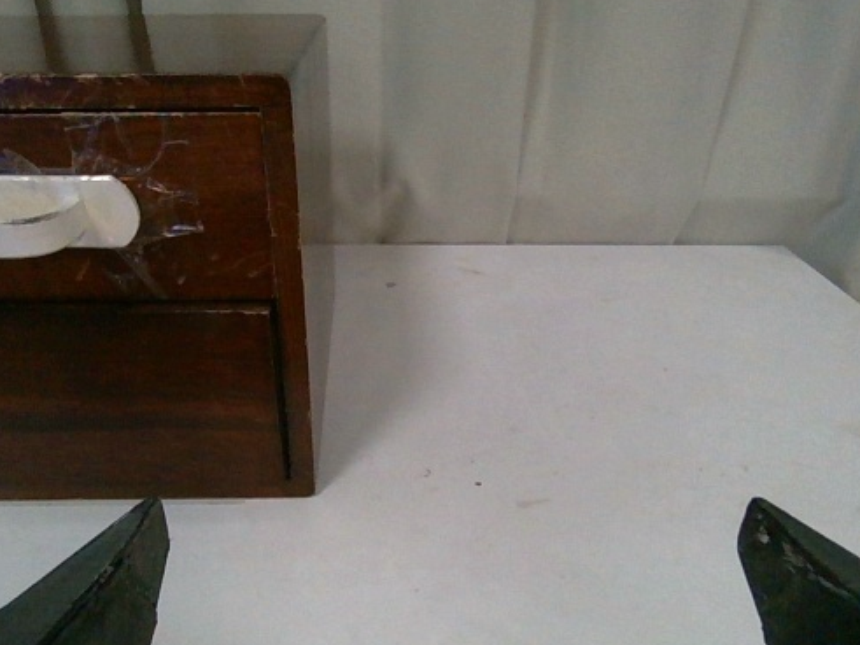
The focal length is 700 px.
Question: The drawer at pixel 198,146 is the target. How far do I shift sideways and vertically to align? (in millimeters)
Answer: 80mm left, then 5mm up

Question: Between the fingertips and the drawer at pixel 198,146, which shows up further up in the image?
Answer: The drawer at pixel 198,146

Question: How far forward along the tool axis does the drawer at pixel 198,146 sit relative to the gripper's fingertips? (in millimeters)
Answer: About 200mm

